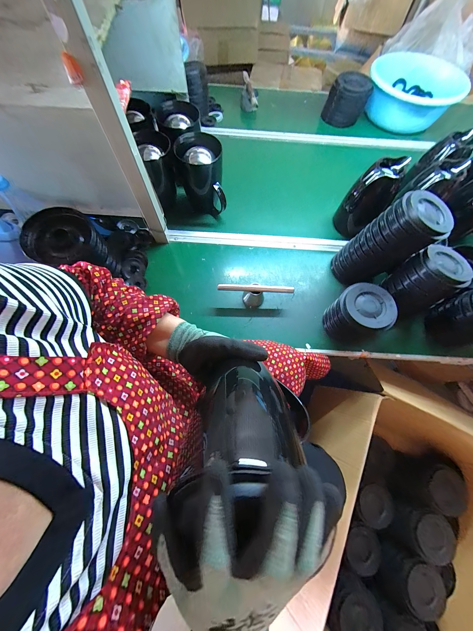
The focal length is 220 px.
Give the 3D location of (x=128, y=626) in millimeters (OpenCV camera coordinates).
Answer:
(-82, 237, 164)

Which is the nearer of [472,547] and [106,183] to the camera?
[106,183]

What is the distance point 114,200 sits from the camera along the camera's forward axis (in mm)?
600

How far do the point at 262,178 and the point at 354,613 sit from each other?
5.080 ft

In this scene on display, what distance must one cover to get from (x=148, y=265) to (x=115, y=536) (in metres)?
0.594

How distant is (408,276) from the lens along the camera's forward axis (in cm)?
55.0

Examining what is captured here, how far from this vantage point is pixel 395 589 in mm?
600

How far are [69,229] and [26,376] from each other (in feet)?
1.430

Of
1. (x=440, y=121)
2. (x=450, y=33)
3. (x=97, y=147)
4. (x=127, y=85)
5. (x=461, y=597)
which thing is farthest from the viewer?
(x=450, y=33)

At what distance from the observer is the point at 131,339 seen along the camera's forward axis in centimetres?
33.7

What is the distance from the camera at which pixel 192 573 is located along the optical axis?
0.163 metres

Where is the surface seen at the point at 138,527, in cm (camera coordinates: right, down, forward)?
(-8.9, 19.2, 19.5)

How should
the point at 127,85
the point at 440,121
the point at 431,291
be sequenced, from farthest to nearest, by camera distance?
the point at 440,121 → the point at 431,291 → the point at 127,85

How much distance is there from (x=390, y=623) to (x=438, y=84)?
195.4cm

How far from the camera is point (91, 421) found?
0.666 feet

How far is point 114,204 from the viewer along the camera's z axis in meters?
0.612

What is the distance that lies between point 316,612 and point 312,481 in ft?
1.797

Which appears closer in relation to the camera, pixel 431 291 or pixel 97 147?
pixel 97 147

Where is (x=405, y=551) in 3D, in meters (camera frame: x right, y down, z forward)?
(0.491, 0.685, 0.624)

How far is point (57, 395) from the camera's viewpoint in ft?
0.619

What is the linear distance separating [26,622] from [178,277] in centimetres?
60.4

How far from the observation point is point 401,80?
0.963 m

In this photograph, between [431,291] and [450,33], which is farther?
[450,33]
